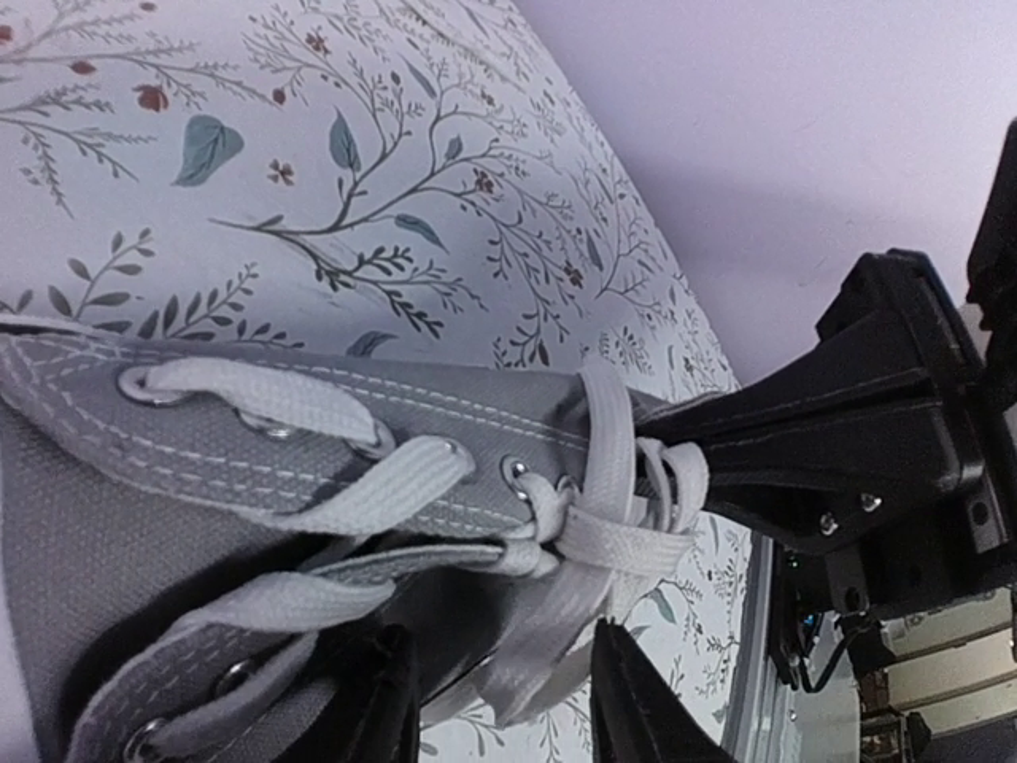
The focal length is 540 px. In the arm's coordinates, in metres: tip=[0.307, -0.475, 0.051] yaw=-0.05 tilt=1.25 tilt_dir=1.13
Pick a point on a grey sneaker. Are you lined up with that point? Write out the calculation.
Grey sneaker: pixel (216, 509)
Going straight down, the gripper lands at: (505, 648)
Offset right in the picture ≈ -0.060 m
Offset up in the picture ≈ 0.009 m
Picture right, in the arm's axes = (cos(yaw), sin(yaw)) = (cos(-0.05), sin(-0.05)) = (0.999, -0.050)
Picture up, in the arm's axes = (-sin(yaw), cos(yaw)) = (0.050, 0.999)
Move = offset right × picture right + offset up × picture up = -0.060 × (0.999, -0.050) + 0.009 × (0.050, 0.999) = (-0.059, 0.012) m
Target = tip + move = (0.307, -0.475) + (-0.059, 0.012) = (0.248, -0.463) m
Length of the move = √((-0.059)² + 0.012²) = 0.060 m
Lined up (within 0.02 m)? 0.060 ≥ 0.02, so no
